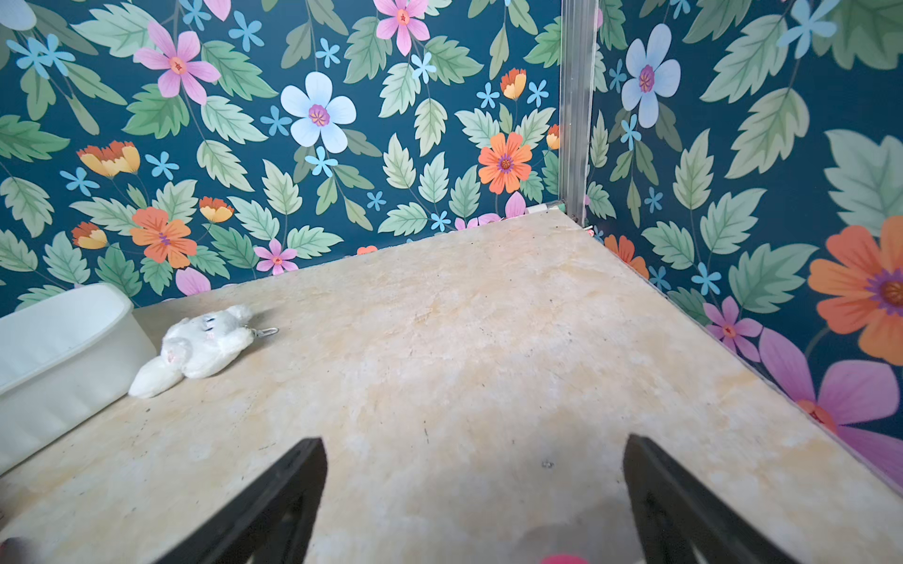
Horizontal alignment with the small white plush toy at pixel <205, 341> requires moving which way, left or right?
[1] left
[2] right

[1]

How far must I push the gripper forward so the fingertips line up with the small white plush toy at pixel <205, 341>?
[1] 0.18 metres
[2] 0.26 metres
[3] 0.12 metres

[1]

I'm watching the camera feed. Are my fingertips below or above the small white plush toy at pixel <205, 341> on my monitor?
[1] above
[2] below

[2]

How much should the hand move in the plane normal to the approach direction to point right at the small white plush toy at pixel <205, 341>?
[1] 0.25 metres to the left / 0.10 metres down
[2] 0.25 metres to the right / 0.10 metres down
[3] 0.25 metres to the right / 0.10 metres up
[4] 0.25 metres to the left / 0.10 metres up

[1]

